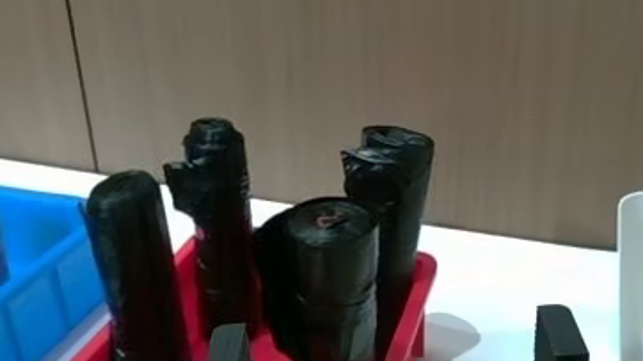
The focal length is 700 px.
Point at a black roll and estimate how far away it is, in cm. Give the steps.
Location: (125, 217)
Endpoints: (107, 296), (177, 285)
Span in the image = sqrt((177 - 107)**2 + (296 - 285)**2) = 71 px
True span ~ 3.7 cm
Distance from the camera = focal length * true span / span in the image = 700 * 3.7 / 71 = 36.5 cm
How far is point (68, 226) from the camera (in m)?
0.554
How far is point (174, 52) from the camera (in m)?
0.677
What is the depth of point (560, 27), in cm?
55.7
